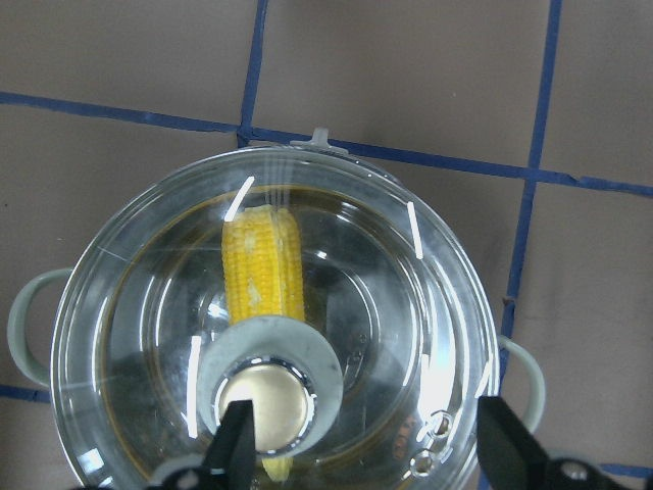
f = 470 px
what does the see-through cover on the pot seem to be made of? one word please glass
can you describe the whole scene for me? a metal pot with two light-colored side handles sits on a tiled surface with blue lines between the tiles. it's covered by a clear lid with a round knob, and a piece of yellow corn is visible inside. dark gripper fingers reach in from the bottom of the view.
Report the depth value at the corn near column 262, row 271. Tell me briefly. Estimated at 291 millimeters.
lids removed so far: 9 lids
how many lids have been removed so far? 9 lids have been removed so far.
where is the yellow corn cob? the corn cob is inside the pot, under the clear lid.
